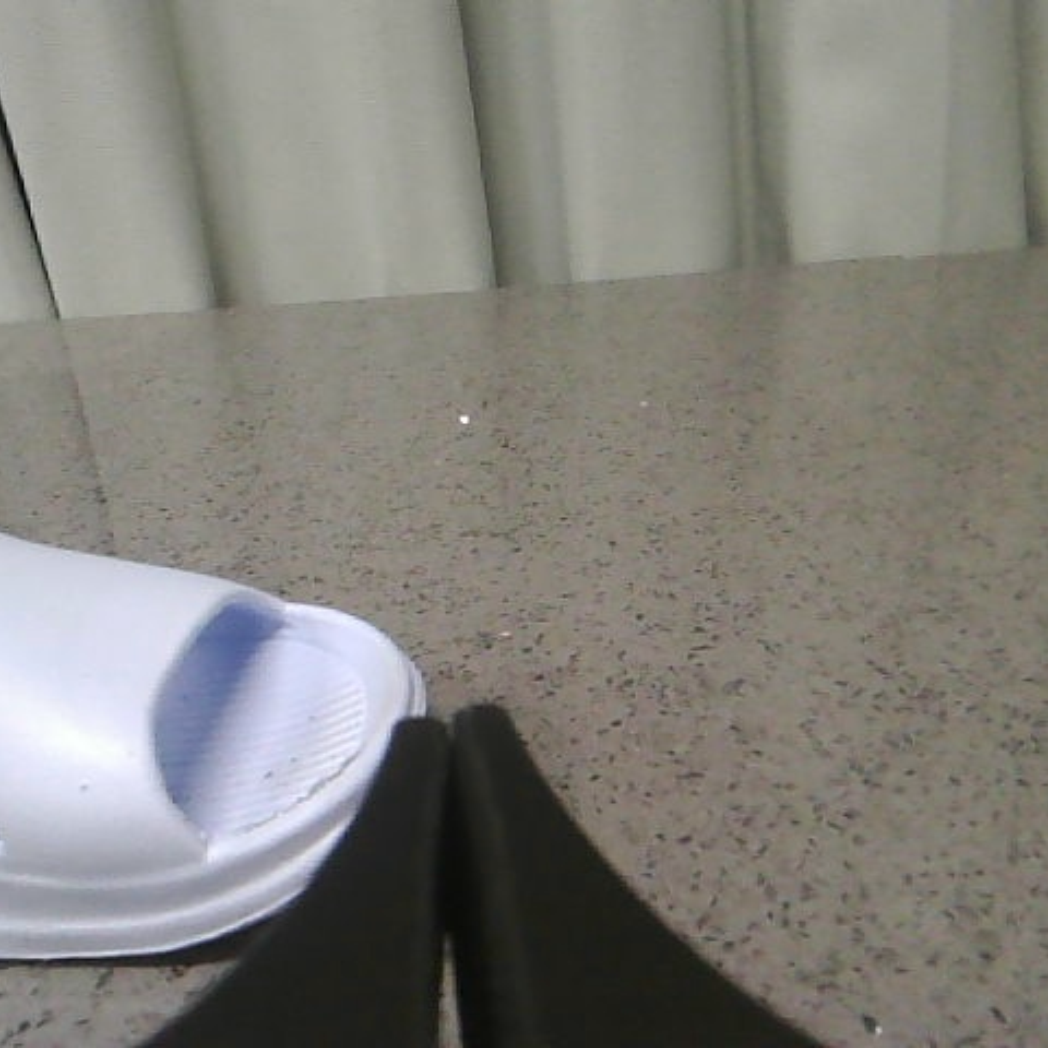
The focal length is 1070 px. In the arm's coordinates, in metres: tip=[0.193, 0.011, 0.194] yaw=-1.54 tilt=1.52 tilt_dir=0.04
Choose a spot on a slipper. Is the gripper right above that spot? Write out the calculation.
Slipper: at (25, 752)
Spot straight below the gripper: below the picture
Offset right in the picture ≈ -0.082 m
Offset up in the picture ≈ 0.067 m
Picture right, in the arm's axes = (cos(yaw), sin(yaw)) = (cos(-1.54), sin(-1.54)) = (0.031, -1.000)
Picture up, in the arm's axes = (-sin(yaw), cos(yaw)) = (1.000, 0.031)
Move = offset right × picture right + offset up × picture up = -0.082 × (0.031, -1.000) + 0.067 × (1.000, 0.031) = (0.064, 0.084) m
Goal = tip + move = (0.193, 0.011) + (0.064, 0.084) = (0.257, 0.095) m
Length of the move = √(0.064² + 0.084²) = 0.106 m
Lined up (within 0.02 m)? 0.106 ≥ 0.02, so no
